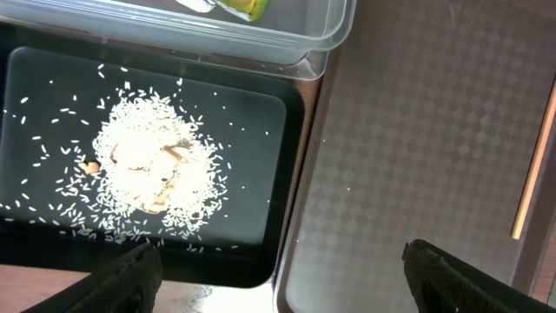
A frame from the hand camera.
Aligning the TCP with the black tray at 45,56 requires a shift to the left.
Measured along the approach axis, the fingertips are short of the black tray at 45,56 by 18.8 centimetres.
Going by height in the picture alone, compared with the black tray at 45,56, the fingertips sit lower.
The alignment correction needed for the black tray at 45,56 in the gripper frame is 20.6 centimetres left and 4.3 centimetres up.
